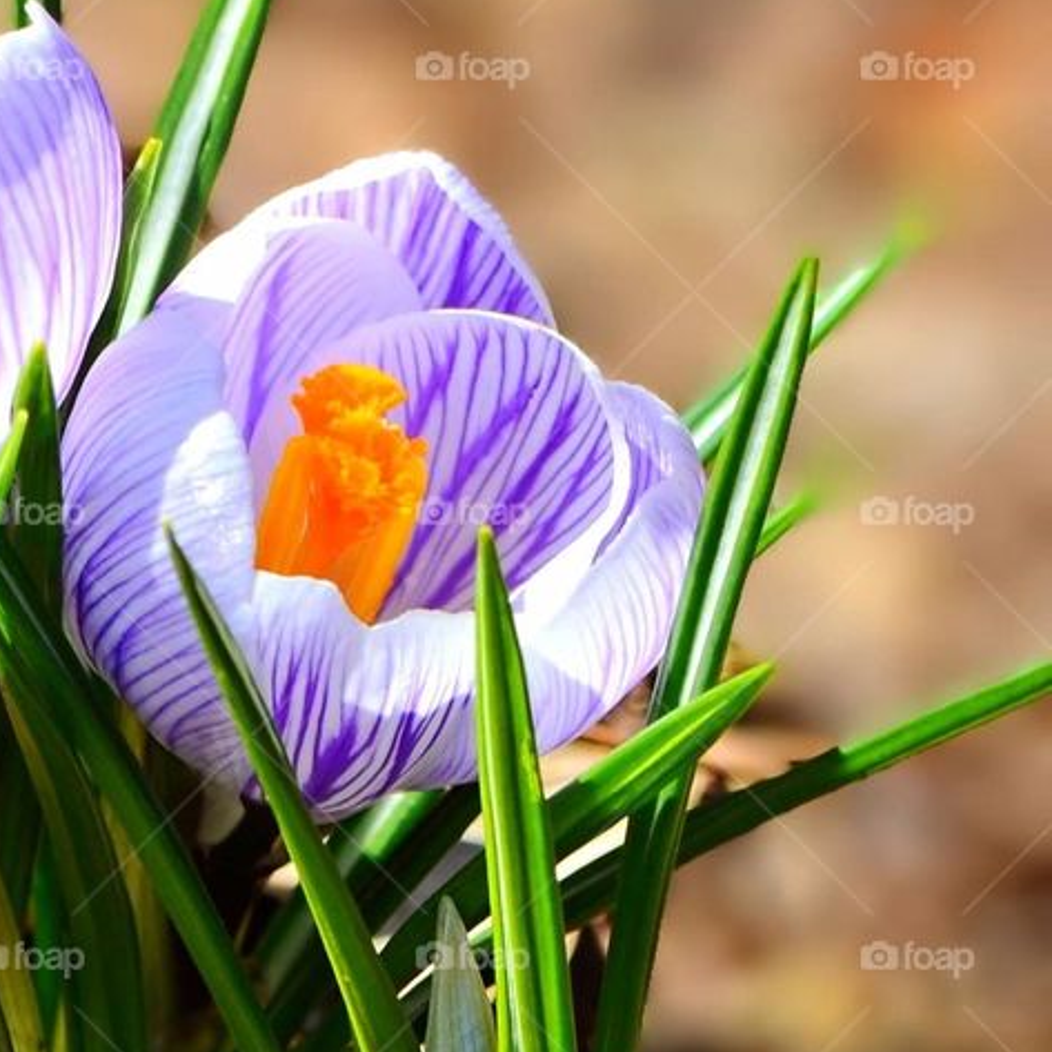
Q1. For a two-finger grasp, how wide is the yellow stamen @ <345, 488>?
A1. 1.0 cm.

